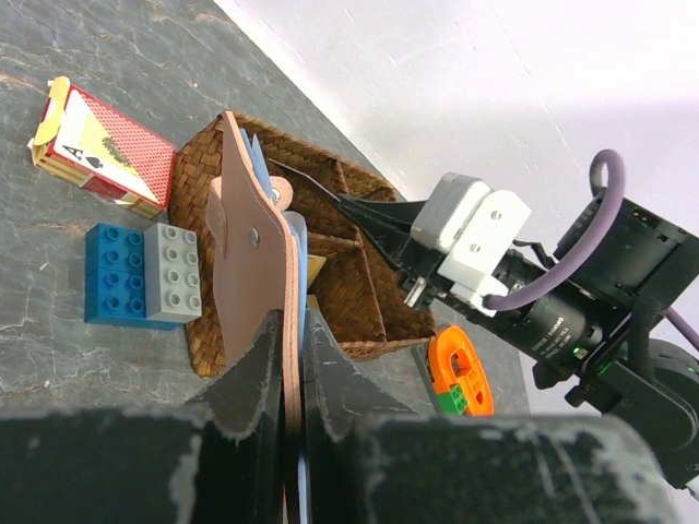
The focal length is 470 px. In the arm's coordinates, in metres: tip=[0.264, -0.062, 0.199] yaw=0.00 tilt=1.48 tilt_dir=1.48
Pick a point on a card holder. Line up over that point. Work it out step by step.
Card holder: pixel (251, 246)
Going straight down, the gripper lands at: (44, 424)
Error right in the image ≈ -0.013 m (measured in the arm's xy plane; from this camera angle, the point appears right of the landing spot)
Error up in the image ≈ 0.026 m
Image right, in the arm's axes = (cos(yaw), sin(yaw)) = (cos(0.00), sin(0.00)) = (1.000, 0.000)
Image up, in the arm's axes = (-sin(yaw), cos(yaw)) = (0.000, 1.000)
Move = error right · image right + error up · image up = -0.013 · (1.000, 0.000) + 0.026 · (0.000, 1.000) = (-0.013, 0.026) m
New position = tip + move = (0.264, -0.062) + (-0.013, 0.026) = (0.251, -0.036) m
Distance to move = √((-0.013)² + 0.026²) = 0.029 m
Already lined up (within 0.02 m)? 0.029 ≥ 0.02, so no
